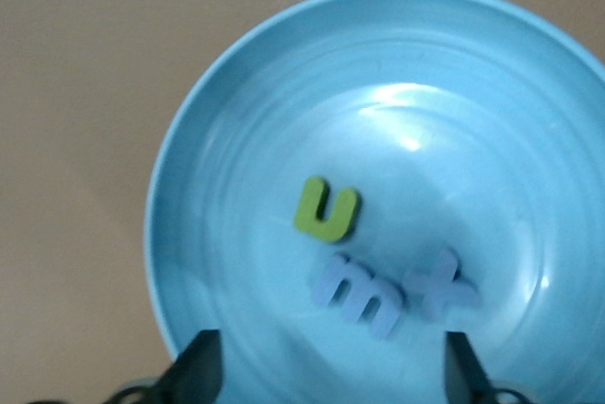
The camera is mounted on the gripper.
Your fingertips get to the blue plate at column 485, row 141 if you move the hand 59mm to the right, 83mm up and 11mm forward.
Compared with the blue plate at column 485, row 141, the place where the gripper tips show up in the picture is lower.
